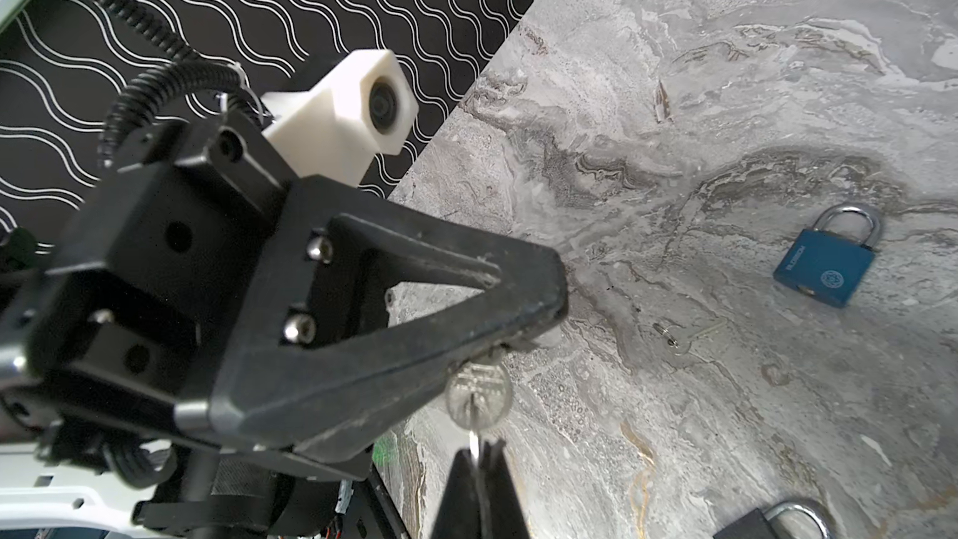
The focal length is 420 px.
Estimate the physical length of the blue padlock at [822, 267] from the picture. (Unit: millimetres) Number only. 67
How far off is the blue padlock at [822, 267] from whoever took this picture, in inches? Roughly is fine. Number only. 10
